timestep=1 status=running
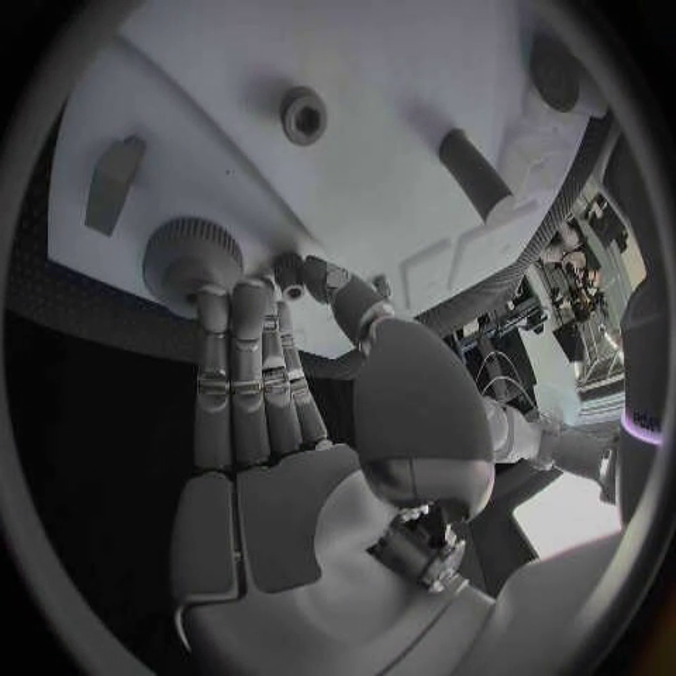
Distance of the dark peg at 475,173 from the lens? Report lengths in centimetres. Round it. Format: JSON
{"answer_cm": 5}
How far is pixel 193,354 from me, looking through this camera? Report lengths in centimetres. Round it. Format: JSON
{"answer_cm": 19}
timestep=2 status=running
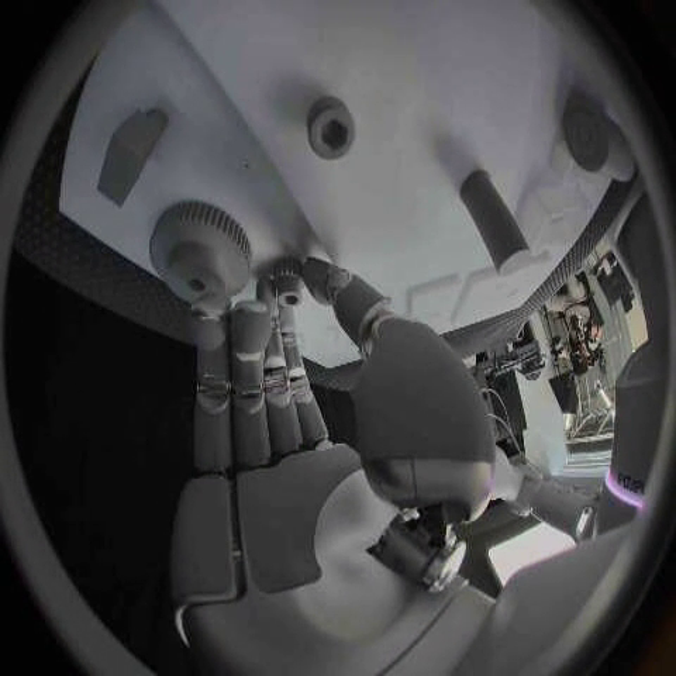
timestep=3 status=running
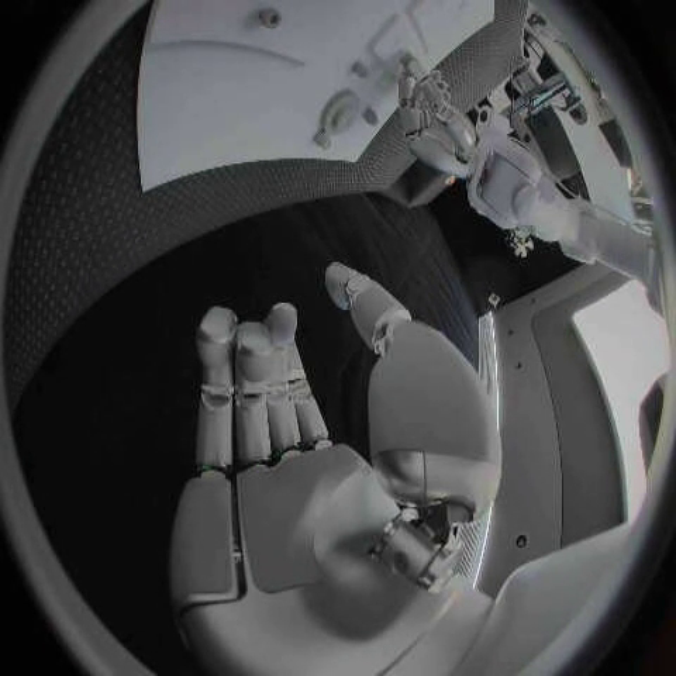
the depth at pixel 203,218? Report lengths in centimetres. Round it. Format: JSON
{"answer_cm": 20}
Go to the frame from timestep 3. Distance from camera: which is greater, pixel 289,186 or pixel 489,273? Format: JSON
{"answer": "pixel 489,273"}
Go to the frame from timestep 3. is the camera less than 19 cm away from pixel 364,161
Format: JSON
{"answer": false}
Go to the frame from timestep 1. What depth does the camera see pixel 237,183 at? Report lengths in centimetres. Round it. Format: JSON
{"answer_cm": 7}
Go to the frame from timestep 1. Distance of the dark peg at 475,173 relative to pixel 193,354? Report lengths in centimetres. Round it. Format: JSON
{"answer_cm": 26}
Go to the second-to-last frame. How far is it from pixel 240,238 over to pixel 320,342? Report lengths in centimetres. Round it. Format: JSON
{"answer_cm": 17}
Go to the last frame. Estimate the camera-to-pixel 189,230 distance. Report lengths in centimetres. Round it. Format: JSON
{"answer_cm": 19}
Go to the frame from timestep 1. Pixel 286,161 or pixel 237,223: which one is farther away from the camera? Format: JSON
{"answer": "pixel 237,223"}
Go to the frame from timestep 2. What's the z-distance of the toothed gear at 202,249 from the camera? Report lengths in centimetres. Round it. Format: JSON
{"answer_cm": 8}
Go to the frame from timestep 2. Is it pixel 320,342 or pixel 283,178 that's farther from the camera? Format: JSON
{"answer": "pixel 320,342"}
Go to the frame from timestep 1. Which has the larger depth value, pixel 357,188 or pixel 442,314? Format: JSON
{"answer": "pixel 442,314"}
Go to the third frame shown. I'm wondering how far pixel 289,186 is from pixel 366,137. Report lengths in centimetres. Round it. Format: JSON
{"answer_cm": 18}
